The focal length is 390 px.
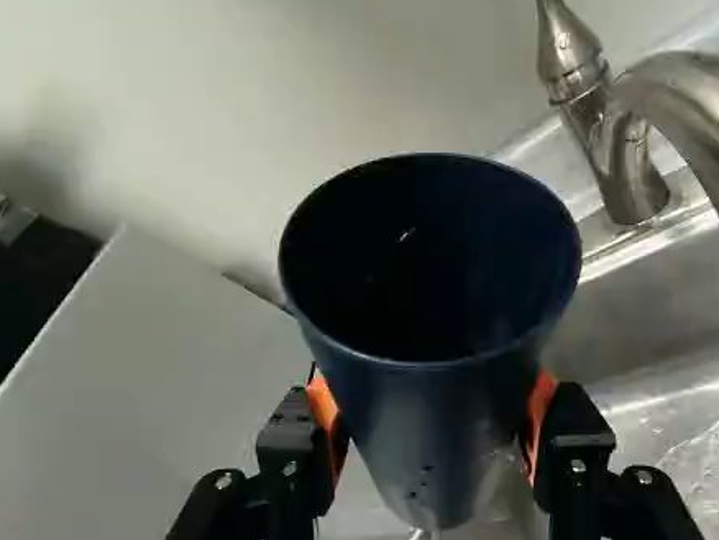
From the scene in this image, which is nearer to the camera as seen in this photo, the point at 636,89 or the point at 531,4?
the point at 636,89

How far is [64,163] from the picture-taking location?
540 mm

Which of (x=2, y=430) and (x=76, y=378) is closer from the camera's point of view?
(x=2, y=430)

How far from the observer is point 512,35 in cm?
36.7

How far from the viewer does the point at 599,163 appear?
304 millimetres

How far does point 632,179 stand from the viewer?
0.988ft

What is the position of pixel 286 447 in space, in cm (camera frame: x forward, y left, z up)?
(12.4, 2.2, -5.5)

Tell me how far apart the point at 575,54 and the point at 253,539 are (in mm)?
336

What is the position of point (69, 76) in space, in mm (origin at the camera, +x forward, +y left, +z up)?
(470, 292, 197)

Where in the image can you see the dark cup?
(434, 381)

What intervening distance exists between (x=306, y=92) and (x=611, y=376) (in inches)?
19.05

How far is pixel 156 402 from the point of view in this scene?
0.450 metres

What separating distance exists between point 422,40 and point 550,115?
0.505ft

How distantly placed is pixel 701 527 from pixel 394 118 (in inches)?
21.32

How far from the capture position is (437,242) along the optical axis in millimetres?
141

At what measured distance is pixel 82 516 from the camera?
367 millimetres

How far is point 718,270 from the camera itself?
12.45 inches

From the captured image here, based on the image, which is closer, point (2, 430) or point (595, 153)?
point (595, 153)
